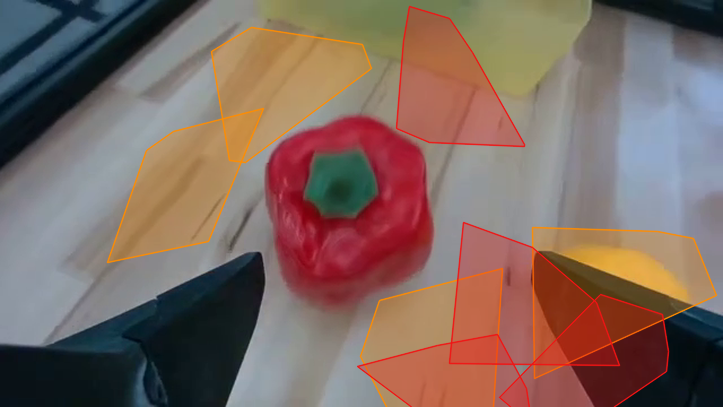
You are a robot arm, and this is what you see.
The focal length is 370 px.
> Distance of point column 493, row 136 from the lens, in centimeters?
26.3 centimetres
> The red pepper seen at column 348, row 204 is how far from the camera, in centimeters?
14.0 centimetres
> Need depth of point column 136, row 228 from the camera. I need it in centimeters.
20.6 centimetres
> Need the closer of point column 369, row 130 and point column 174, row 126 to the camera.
point column 369, row 130
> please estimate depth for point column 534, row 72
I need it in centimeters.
26.4 centimetres
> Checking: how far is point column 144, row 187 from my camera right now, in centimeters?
21.9 centimetres
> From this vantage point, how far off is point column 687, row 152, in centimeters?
27.2 centimetres
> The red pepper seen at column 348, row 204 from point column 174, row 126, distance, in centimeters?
16.8 centimetres
